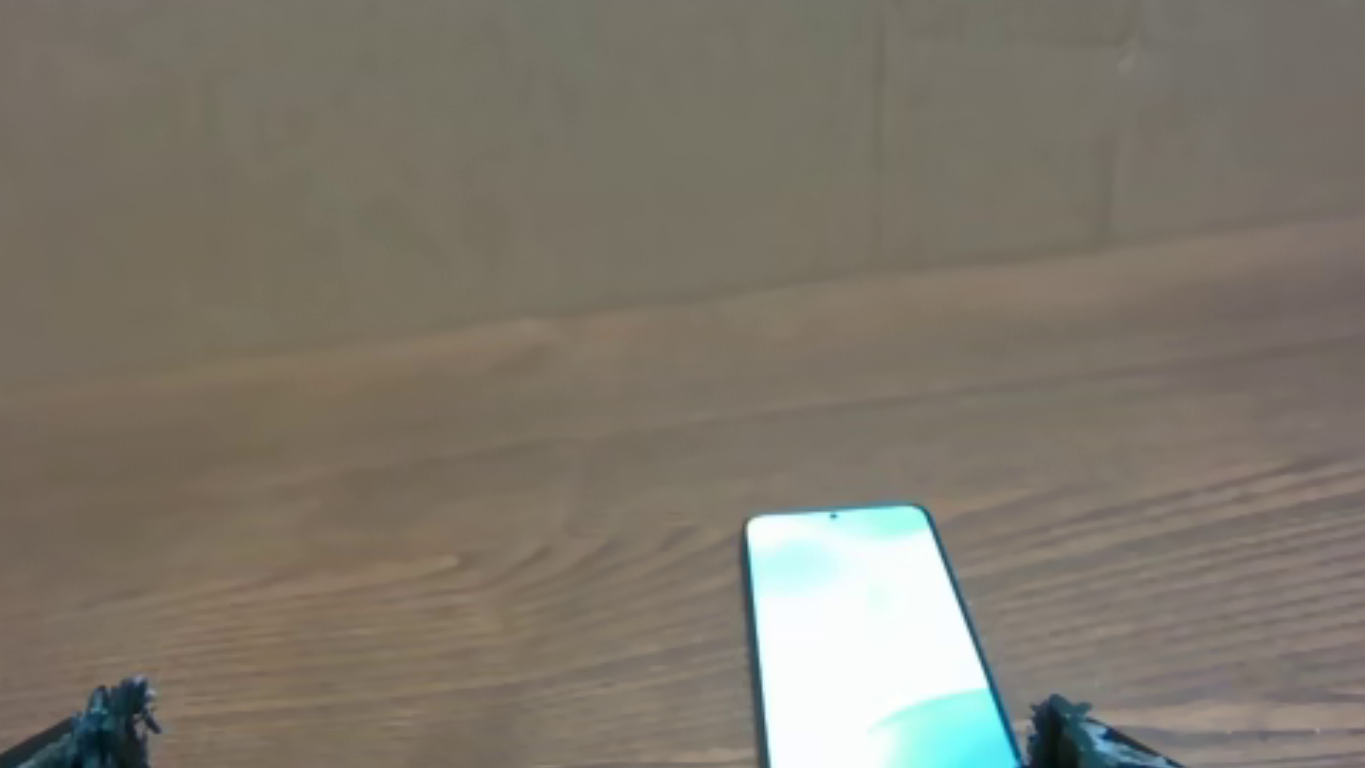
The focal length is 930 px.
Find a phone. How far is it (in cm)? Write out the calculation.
Location: (888, 749)
Opposite edges: (759, 699), (991, 681)
Apparent span = sqrt((991 - 759)**2 + (699 - 681)**2) = 233 px
Actual span ~ 7.4 cm
Distance from the camera = focal length * actual span / apparent span = 930 * 7.4 / 233 = 29.5 cm
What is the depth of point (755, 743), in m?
0.30
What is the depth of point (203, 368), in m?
0.62
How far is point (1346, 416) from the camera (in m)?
0.40
